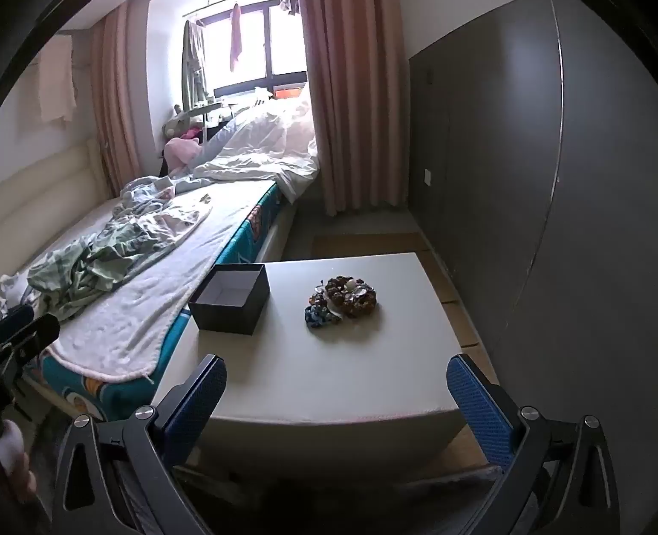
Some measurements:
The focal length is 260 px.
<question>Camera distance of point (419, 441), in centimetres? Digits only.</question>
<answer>29.5</answer>
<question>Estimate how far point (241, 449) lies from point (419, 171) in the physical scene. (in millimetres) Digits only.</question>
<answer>1717</answer>
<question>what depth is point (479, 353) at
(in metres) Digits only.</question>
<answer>0.797</answer>
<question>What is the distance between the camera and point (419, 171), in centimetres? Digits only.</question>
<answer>157.5</answer>
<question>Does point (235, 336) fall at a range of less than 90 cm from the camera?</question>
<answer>Yes.</answer>
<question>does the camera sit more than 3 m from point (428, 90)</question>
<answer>No.</answer>
